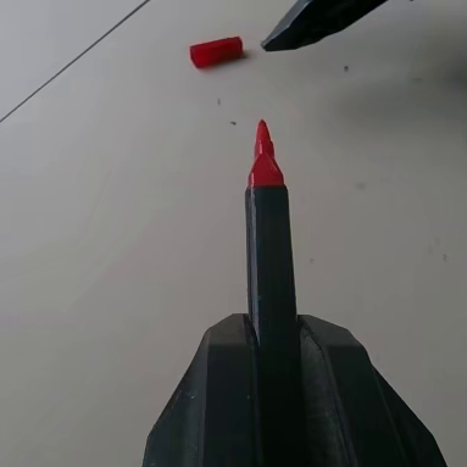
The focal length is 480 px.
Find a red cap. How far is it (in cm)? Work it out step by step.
Position in the image: (211, 54)
Endpoints: (190, 58), (242, 46)
Size in the image = sqrt((242 - 190)^2 + (58 - 46)^2) = 53 px
Real size: about 3.0 cm
Distance = focal length * real size / size in the image = 480 * 3.0 / 53 = 27.2 cm
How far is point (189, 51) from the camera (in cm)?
27.5
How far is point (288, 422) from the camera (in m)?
0.077
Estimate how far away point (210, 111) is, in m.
0.249
